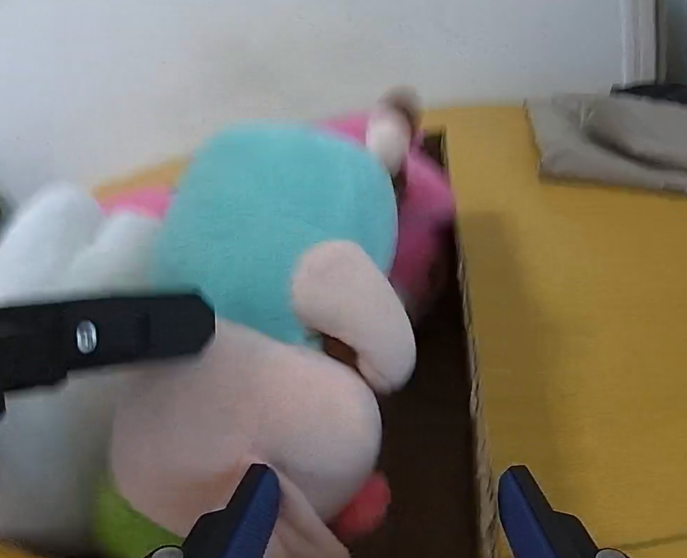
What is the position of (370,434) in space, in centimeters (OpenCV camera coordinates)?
(0.8, 4.6, 12.4)

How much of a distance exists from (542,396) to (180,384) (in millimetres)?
189

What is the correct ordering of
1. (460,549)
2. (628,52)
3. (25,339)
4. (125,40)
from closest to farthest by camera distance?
(25,339) → (460,549) → (628,52) → (125,40)

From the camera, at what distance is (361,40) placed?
2.424 feet

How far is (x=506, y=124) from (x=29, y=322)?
0.699 metres

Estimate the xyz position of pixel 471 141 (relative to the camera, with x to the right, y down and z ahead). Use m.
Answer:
(0.175, -0.201, 0.584)

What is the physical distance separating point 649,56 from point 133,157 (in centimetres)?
113.1

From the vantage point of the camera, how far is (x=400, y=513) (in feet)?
0.586

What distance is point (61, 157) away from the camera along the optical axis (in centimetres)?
95.1

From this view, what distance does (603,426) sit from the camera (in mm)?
190

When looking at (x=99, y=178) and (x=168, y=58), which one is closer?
(x=168, y=58)

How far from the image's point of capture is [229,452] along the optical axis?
0.115m

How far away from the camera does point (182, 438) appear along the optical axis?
0.383 feet

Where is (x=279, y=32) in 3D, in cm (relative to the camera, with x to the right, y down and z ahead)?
(-13.4, -48.5, 74.8)

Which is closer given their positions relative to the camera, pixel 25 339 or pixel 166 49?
pixel 25 339

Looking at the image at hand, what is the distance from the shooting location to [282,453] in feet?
0.378

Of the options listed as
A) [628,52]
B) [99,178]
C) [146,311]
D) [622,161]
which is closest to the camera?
[146,311]

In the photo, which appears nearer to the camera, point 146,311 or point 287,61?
point 146,311

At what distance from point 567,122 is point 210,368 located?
563 millimetres

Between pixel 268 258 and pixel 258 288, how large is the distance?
0.033 feet

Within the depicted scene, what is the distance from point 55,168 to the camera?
0.973m

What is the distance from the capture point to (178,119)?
0.877m

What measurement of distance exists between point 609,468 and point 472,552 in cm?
8.3
